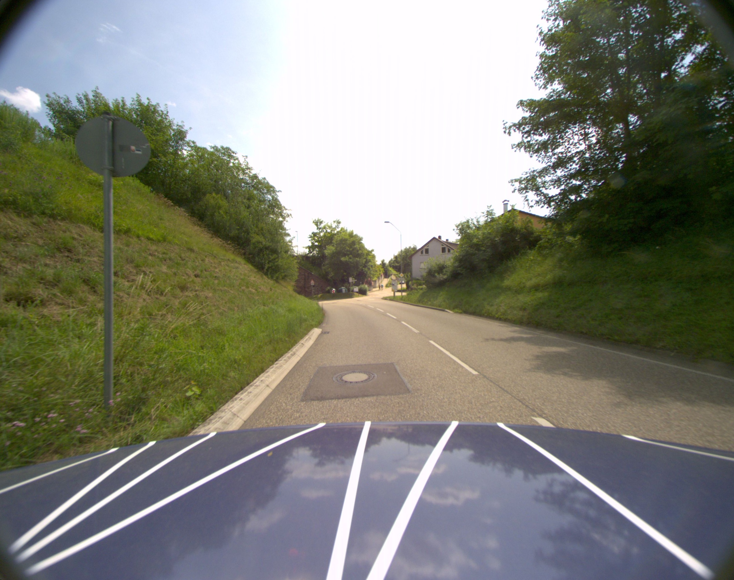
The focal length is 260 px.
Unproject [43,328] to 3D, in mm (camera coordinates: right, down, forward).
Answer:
(-4222, 457, 3344)

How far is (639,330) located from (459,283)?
13594 mm

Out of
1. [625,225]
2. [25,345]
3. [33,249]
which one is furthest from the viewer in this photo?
[625,225]

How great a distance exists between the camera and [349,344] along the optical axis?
8.08 metres

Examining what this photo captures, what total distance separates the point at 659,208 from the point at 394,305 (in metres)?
17.6

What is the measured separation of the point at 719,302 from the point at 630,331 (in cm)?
157

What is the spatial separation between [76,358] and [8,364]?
45cm

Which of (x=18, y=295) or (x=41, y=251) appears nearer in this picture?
(x=18, y=295)

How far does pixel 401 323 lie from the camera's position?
12.4 m

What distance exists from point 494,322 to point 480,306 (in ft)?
7.65

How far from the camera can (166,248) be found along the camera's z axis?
8.93m

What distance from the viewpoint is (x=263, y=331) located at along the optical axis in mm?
7117

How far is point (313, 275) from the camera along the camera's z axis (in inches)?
2067

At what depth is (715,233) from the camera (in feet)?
23.8

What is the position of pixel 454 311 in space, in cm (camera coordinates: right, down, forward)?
(529, 111, 1579)

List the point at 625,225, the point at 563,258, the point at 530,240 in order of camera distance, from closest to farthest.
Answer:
the point at 625,225 < the point at 563,258 < the point at 530,240

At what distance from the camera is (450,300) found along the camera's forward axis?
61.4ft

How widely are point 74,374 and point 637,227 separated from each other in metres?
14.0

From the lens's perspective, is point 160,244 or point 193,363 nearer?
point 193,363

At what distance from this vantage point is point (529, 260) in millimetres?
14340

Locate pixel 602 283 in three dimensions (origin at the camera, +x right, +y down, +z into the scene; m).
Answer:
(7.90, -0.33, 8.70)

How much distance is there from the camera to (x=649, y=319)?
6.40 metres
